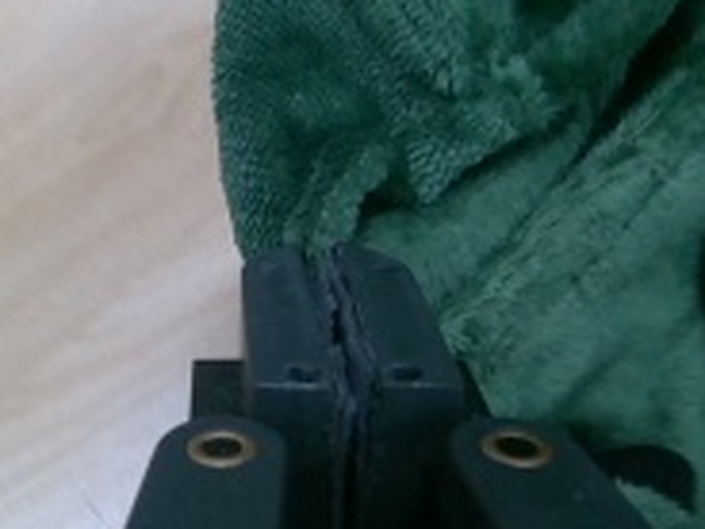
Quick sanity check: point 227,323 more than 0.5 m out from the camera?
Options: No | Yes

No

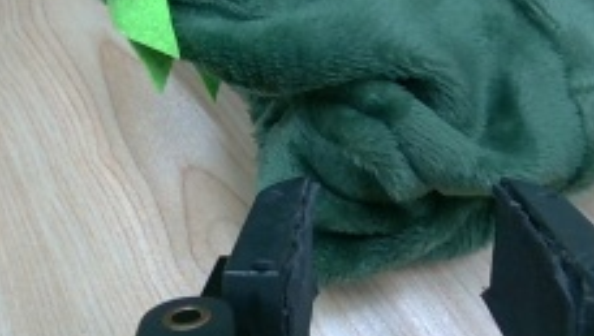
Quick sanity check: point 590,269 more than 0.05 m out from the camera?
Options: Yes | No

Yes

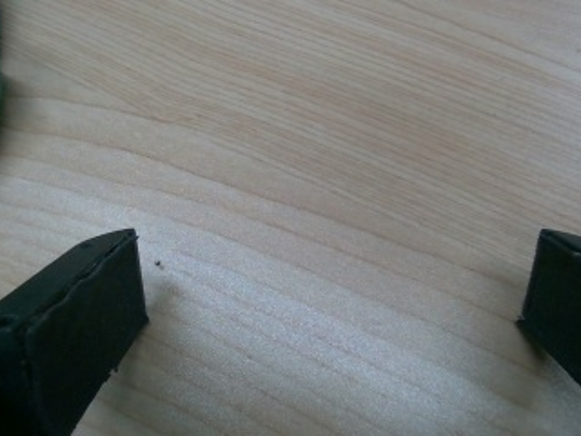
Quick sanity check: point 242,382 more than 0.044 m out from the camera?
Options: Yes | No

Yes

